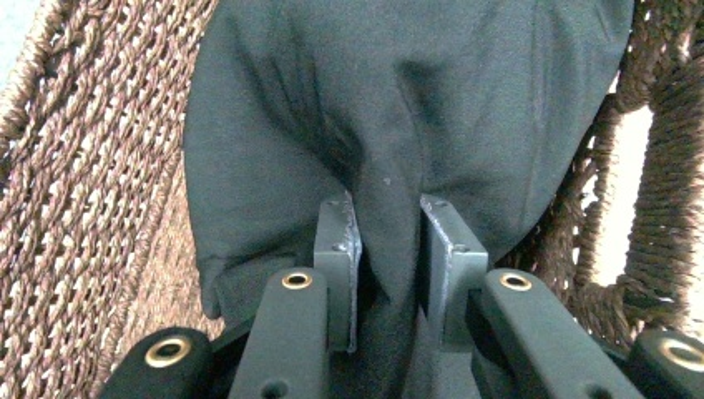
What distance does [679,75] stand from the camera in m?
0.12

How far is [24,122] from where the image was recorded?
15.4cm

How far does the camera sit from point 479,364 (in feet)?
0.22

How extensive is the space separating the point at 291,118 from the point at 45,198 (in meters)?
0.15

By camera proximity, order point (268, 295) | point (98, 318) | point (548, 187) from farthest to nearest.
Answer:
point (98, 318)
point (548, 187)
point (268, 295)

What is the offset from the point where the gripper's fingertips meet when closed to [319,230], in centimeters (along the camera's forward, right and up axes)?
(-2.8, -1.7, 0.0)

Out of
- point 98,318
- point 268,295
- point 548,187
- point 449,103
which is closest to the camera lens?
point 268,295

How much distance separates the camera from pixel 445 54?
8.8 centimetres

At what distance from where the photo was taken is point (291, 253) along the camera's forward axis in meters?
0.11

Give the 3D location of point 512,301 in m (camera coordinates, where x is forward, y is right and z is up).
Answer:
(0.065, 0.029, -0.018)

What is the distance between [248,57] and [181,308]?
209 millimetres

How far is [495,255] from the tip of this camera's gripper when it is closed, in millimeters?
54

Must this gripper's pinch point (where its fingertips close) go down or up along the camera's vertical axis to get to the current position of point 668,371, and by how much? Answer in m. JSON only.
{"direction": "down", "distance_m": 0.017}

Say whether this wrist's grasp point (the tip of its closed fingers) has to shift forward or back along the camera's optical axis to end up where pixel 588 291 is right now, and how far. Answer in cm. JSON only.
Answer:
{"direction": "forward", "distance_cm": 3.5}

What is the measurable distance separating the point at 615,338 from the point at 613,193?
0.214 ft

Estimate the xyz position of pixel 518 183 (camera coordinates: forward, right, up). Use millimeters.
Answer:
(121, 56, 5)

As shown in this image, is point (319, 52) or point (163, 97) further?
point (163, 97)

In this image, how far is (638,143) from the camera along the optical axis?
5.98 inches

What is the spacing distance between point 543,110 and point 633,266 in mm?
67

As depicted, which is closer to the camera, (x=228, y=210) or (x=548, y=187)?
(x=228, y=210)

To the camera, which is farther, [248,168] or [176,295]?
[176,295]

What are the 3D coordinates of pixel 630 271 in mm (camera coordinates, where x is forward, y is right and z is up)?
(127, 99, -26)

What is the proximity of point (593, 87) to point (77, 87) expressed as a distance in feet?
0.72

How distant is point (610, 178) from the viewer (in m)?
0.16

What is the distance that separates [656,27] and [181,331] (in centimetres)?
19.5

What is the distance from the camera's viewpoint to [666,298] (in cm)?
11.0

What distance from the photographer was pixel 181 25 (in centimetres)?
23.5
